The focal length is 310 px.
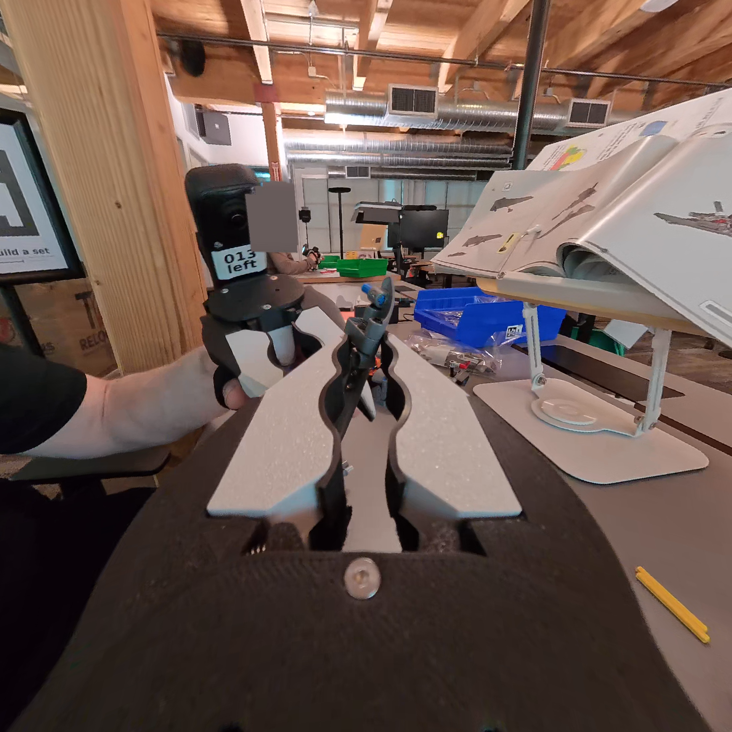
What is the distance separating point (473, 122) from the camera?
14.364 ft

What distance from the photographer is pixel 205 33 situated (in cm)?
373.1

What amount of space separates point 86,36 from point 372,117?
465.6 centimetres

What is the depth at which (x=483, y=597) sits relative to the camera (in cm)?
4.7

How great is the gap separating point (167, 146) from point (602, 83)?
6.68 m

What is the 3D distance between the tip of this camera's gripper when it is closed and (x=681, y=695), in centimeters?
13.3

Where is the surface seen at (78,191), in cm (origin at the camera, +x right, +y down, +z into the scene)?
(-54.7, -33.2, 58.5)

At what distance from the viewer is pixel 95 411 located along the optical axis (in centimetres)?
37.0

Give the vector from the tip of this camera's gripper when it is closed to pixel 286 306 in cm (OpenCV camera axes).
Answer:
(-6.0, -3.0, 7.9)

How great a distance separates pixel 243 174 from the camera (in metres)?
0.19

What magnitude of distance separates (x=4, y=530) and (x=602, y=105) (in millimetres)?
6724

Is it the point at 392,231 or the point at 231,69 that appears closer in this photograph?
the point at 392,231

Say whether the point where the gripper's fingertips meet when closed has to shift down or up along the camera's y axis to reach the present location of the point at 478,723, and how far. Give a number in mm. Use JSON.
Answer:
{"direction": "down", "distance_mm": 58}

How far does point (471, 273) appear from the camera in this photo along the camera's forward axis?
0.47m

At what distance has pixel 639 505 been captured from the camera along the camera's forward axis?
272 millimetres

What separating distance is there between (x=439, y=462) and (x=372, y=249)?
8.525 feet

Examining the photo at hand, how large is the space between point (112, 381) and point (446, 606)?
48.7 centimetres

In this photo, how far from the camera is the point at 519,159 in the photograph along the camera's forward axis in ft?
3.35

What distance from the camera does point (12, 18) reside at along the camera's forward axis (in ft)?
1.62

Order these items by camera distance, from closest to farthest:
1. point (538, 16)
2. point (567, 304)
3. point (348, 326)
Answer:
point (348, 326), point (567, 304), point (538, 16)

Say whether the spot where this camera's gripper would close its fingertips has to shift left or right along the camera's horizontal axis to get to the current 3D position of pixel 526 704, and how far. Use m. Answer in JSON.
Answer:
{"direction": "right", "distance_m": 0.019}

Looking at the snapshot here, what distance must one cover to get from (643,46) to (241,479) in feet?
21.92

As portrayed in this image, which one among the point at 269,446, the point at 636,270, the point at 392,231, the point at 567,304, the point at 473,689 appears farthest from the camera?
the point at 392,231

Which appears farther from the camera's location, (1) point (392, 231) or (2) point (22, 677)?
(1) point (392, 231)

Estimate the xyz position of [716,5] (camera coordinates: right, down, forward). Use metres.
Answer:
(3.730, -3.831, 3.264)

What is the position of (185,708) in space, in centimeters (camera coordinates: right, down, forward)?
(-2.2, 4.2, 3.8)

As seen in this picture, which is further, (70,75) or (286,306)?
(70,75)
